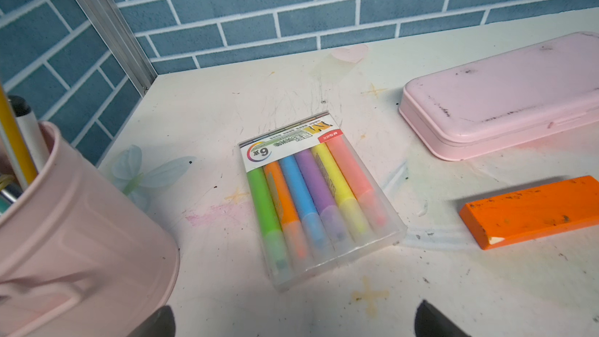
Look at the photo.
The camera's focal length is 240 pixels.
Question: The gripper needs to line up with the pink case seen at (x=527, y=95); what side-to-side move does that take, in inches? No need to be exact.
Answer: Right: 8 in.

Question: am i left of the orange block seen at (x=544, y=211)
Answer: Yep.

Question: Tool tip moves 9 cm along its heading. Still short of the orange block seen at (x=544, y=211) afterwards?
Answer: Nope.

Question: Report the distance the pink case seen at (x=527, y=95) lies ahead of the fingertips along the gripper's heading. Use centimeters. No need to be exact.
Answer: 14 cm.

